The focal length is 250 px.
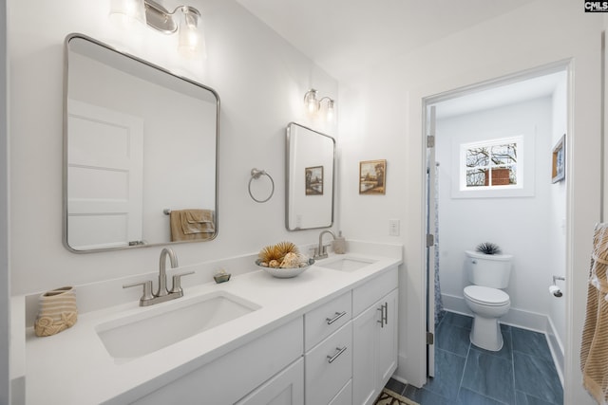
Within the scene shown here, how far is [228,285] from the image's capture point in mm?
1242

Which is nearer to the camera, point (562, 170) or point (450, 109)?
point (562, 170)

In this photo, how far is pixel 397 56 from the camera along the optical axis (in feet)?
6.33

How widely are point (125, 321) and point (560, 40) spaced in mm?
2389

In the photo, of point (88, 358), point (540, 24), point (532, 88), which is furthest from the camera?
point (532, 88)

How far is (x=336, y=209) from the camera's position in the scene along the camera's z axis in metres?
2.23

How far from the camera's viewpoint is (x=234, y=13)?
4.69 ft

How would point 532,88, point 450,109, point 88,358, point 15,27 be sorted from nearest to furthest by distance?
point 88,358 < point 15,27 < point 532,88 < point 450,109

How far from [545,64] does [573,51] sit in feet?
0.34

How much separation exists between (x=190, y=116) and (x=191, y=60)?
0.91 feet

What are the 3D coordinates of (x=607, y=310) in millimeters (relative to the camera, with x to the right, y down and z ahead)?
(957, 341, 803)

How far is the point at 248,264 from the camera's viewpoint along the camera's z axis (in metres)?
1.47

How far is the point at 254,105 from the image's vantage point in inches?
60.9

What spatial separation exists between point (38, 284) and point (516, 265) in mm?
3621

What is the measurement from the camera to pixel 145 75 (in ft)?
3.60

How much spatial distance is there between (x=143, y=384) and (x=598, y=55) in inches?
87.1

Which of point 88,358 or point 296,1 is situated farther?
point 296,1

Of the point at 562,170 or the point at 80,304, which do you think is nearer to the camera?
the point at 80,304

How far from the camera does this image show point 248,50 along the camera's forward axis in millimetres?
1510

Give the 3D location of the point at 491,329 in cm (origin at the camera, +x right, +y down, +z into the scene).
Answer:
(164, 111, 222)

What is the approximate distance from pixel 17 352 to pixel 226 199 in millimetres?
962

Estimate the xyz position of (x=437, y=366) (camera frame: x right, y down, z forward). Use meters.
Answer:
(1.04, 1.28, 1.99)

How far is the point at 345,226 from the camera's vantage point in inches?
87.3
